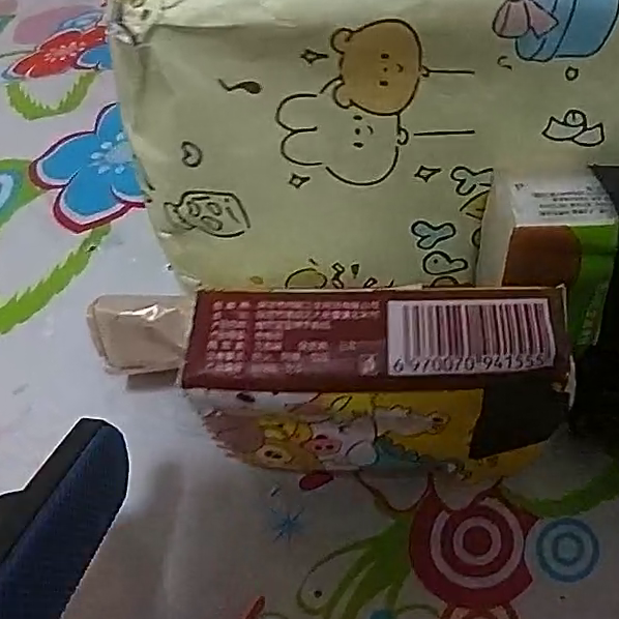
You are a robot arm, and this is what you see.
If you had to point to where the brown barcode carton at (435, 377) isn't, would you point right or left of centre?
Options: right | left
Answer: left
Swinging the camera to the left, is the brown barcode carton at (435, 377) lost from view later or earlier than the middle of the current shot?
Options: later | earlier
Answer: earlier
